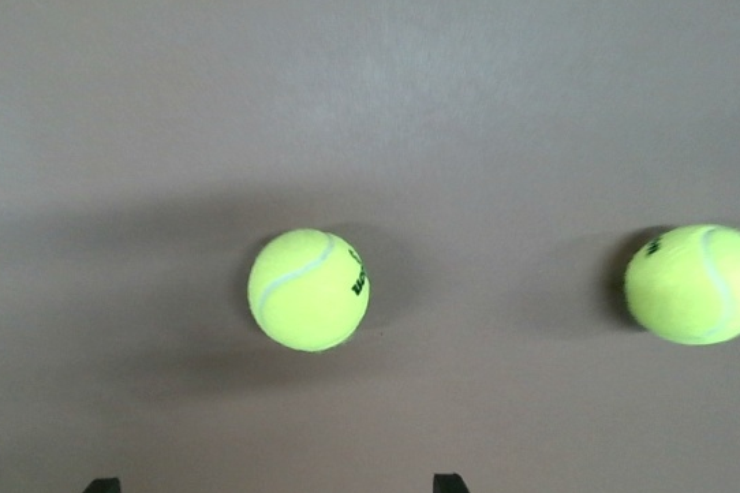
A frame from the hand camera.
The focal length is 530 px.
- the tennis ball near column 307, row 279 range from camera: 260 mm
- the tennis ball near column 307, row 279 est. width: 61 mm
